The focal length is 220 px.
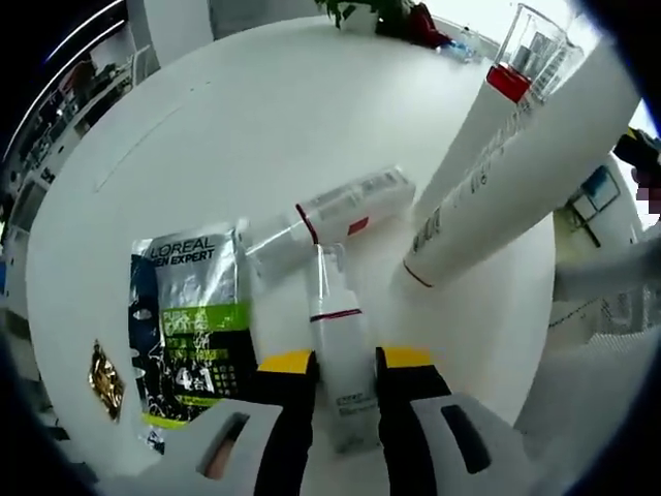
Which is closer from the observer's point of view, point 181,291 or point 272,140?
point 181,291

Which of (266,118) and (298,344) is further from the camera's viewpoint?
(266,118)

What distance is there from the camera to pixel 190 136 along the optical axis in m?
0.197

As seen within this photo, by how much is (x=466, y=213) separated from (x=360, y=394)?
0.091m

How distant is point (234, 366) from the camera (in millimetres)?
113

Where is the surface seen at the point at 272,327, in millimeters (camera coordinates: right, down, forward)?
(-39, 50, 127)

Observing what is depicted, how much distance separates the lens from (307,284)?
13.9 centimetres

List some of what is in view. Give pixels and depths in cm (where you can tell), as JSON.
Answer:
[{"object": "small gold packet", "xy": [106, 381]}, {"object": "red-collared pump bottle", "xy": [511, 78]}, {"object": "white tube", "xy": [516, 186], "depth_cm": 3.8}, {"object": "white round worktop", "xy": [207, 134], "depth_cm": 19.7}, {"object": "clear bottle", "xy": [344, 362]}]

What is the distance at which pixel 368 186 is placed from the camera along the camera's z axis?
0.441 ft

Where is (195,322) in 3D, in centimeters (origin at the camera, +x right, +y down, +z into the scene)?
(-9.4, 5.1, 12.0)

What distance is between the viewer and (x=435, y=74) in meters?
0.319

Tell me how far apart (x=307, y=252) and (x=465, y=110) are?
1.145 ft

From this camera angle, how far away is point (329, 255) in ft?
0.406

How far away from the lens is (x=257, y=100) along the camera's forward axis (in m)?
0.226

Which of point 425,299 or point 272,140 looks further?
point 272,140

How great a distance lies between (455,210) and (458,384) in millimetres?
128

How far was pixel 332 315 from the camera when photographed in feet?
0.349

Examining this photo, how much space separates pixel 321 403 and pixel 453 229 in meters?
0.120
